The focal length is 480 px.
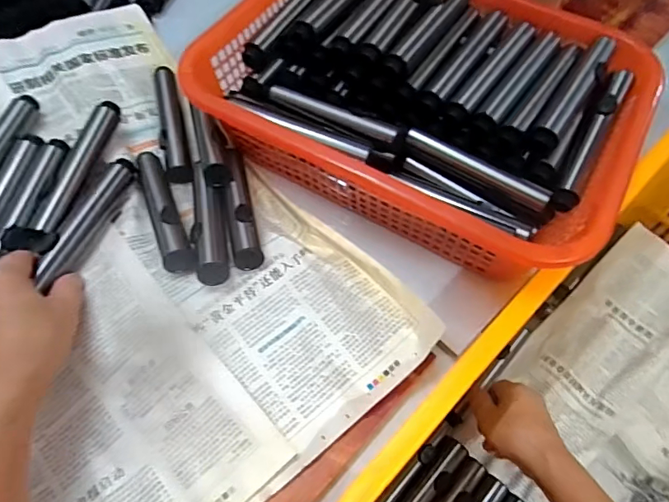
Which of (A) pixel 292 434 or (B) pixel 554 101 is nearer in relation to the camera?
(A) pixel 292 434

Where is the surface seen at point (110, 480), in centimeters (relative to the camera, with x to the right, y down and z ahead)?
(-16.6, 17.1, 35.2)

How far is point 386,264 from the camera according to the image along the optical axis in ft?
1.53

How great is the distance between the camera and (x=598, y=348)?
1.943 ft

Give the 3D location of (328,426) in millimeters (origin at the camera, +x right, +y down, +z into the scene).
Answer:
(-5, 137, 370)

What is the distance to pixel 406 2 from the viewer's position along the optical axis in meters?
0.49

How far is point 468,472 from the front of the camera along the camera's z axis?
513 mm

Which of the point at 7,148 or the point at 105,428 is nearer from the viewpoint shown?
the point at 105,428

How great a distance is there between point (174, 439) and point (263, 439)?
68 millimetres

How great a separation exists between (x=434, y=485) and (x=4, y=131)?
1.852 feet

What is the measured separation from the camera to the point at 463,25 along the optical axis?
1.661 feet

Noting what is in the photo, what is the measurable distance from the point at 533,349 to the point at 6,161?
0.60m

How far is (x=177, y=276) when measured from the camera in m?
0.41

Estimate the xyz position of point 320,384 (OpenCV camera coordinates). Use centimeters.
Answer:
(-1.1, 10.8, 38.4)

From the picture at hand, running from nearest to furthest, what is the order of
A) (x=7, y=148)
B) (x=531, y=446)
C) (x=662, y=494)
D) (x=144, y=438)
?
(x=144, y=438) → (x=531, y=446) → (x=7, y=148) → (x=662, y=494)

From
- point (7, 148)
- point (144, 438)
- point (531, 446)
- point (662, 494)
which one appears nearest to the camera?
point (144, 438)

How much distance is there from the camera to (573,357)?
583mm

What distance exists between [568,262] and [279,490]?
10.61 inches

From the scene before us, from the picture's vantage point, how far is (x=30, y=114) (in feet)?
1.60

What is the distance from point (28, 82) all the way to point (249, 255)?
0.33m

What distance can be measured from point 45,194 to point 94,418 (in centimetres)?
20.7

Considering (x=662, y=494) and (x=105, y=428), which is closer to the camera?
(x=105, y=428)

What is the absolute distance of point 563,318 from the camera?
616 mm
